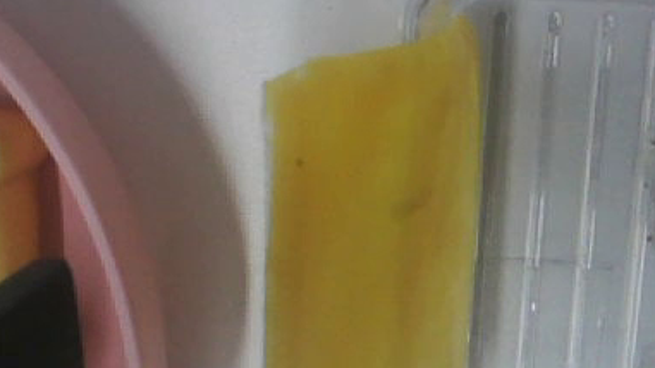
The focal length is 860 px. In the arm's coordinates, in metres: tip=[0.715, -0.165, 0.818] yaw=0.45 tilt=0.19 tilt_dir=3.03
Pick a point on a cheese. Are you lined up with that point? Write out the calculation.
Cheese: at (370, 279)
Going straight down, the gripper lands at: (388, 274)
Error right in the picture ≈ -0.002 m
Error up in the picture ≈ 0.000 m
Picture right, in the arm's axes = (cos(yaw), sin(yaw)) = (cos(0.45), sin(0.45)) = (0.900, 0.435)
Picture up, in the arm's axes = (-sin(yaw), cos(yaw)) = (-0.435, 0.900)
Move = error right × picture right + error up × picture up = -0.002 × (0.900, 0.435) + 0.000 × (-0.435, 0.900) = (-0.002, -0.001) m
Target = tip + move = (0.715, -0.165) + (-0.002, -0.001) = (0.713, -0.166) m
Length of the move = √((-0.002)² + (-0.001)²) = 0.002 m
Lined up (within 0.02 m)? 0.002 < 0.02, so yes
